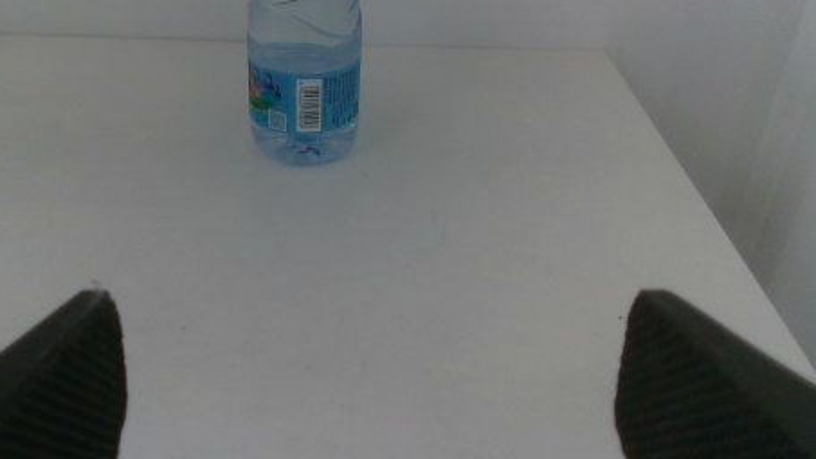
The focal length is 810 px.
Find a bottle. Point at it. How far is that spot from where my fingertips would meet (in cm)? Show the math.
Where the fingertips would meet: at (368, 358), depth: about 11.9 cm
Bottle: at (303, 36), depth: about 44.2 cm
Forward = object depth - fingertip depth = 44.2 - 11.9 = 32.3 cm
Right of the fingertips: about -1.5 cm
Down from the fingertips: about -8.8 cm
Total distance = sqrt(forward^2 + right^2 + down^2) = sqrt(32.3^2 + (-1.5)^2 + (-8.8)^2) = 33.5 cm
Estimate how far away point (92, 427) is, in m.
0.106
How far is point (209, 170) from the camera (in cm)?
47.3
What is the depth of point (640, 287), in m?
0.388
